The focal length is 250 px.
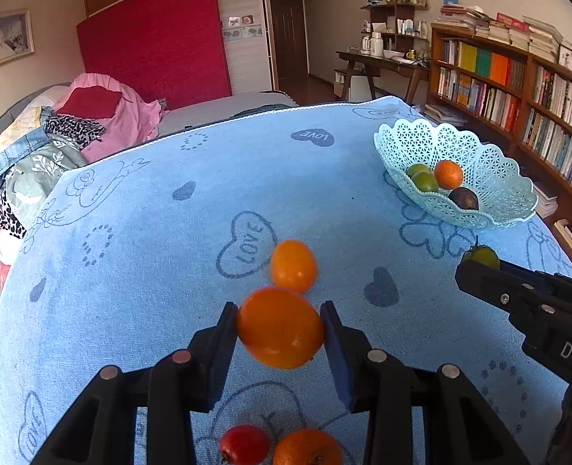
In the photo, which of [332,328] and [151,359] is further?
[151,359]

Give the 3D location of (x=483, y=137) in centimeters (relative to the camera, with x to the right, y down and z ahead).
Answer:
(134.9, -66.8, 124.4)

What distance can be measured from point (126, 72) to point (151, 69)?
338mm

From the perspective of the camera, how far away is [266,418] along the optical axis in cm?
13.1

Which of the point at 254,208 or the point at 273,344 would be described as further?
the point at 254,208

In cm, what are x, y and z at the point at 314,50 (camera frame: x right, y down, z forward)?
(57.5, -349.2, 390.9)

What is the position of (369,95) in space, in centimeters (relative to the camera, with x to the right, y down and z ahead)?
(98.8, -161.6, 254.1)

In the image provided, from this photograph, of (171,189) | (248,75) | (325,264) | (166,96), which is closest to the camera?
(325,264)

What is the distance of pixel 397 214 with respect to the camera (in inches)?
9.97

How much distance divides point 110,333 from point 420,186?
335mm

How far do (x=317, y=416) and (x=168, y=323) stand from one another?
5.31 inches

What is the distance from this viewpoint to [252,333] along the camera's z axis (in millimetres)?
99

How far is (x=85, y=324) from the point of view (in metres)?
0.17

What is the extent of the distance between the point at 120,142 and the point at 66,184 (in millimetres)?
958

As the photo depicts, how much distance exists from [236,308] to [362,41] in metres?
2.58

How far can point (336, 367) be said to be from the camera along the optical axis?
0.08 meters

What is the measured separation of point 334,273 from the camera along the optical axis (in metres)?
0.21

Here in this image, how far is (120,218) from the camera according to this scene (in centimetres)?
26.7

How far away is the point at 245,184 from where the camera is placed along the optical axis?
11.90 inches

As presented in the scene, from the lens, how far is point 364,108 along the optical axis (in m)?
0.48

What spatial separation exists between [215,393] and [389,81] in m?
2.93

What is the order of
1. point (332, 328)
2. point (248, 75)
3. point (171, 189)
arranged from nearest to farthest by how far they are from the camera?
point (332, 328), point (171, 189), point (248, 75)

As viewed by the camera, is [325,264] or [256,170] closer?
[325,264]
